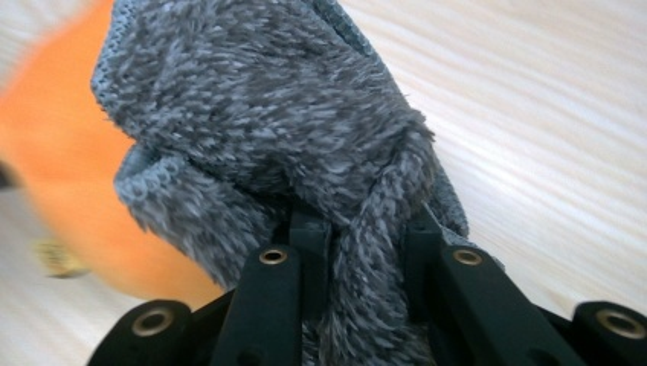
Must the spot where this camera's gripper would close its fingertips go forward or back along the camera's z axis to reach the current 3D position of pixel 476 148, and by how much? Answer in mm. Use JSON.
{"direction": "forward", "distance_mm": 81}

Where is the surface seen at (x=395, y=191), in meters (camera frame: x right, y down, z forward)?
(0.018, 0.002, 0.080)

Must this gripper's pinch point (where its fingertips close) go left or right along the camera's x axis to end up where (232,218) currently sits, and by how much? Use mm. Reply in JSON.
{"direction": "left", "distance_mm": 32}

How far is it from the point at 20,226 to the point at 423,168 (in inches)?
9.14

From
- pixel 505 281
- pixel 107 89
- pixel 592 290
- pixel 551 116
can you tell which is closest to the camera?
pixel 505 281

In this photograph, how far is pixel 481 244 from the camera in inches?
6.96

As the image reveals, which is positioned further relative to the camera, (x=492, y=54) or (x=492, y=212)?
(x=492, y=54)

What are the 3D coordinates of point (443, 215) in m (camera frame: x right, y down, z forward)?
(0.043, 0.012, 0.118)

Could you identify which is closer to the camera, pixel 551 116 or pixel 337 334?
pixel 337 334

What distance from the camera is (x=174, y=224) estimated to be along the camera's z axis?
8.3cm

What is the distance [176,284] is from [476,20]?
0.805 ft

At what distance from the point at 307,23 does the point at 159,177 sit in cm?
5.5

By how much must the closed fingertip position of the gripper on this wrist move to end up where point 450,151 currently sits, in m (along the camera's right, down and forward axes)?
(0.066, -0.025, 0.081)

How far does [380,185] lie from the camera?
81 millimetres

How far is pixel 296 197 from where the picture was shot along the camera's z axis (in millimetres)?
90

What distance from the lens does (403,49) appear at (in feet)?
0.713

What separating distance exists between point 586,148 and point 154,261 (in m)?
0.247

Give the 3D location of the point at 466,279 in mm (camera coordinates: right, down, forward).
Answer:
(27, 19, 63)

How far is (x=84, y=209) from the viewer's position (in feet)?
0.592

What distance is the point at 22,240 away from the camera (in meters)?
0.190

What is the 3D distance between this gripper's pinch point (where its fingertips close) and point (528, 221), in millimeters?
124

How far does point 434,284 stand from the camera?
0.072m

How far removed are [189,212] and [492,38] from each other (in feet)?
0.726

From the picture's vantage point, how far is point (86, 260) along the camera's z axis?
179mm

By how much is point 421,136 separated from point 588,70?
0.639ft

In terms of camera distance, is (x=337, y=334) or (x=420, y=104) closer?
(x=337, y=334)

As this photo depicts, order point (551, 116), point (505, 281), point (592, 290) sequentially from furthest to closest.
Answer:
1. point (551, 116)
2. point (592, 290)
3. point (505, 281)
